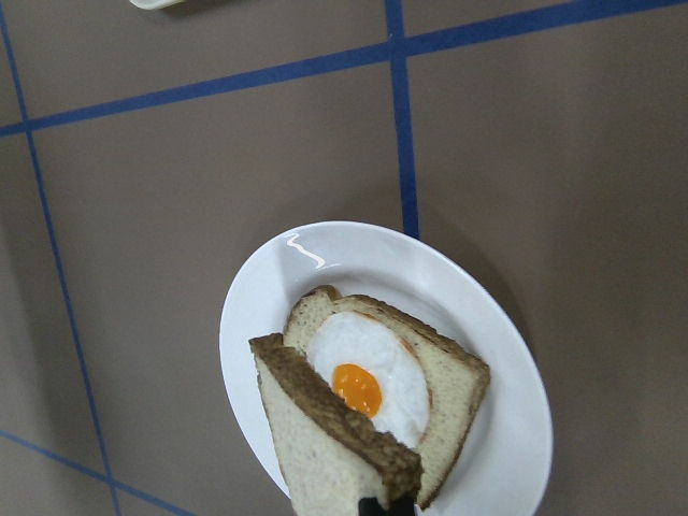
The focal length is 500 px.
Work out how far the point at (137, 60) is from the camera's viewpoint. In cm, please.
38.4 centimeters.
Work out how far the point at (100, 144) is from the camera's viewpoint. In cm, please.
43.2 centimeters.
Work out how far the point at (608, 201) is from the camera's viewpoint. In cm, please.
24.0 centimeters.
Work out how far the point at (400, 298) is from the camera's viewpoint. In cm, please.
30.0 centimeters.
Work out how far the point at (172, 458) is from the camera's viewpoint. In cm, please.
48.8 centimeters.
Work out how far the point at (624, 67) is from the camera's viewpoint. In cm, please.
22.4 centimeters.
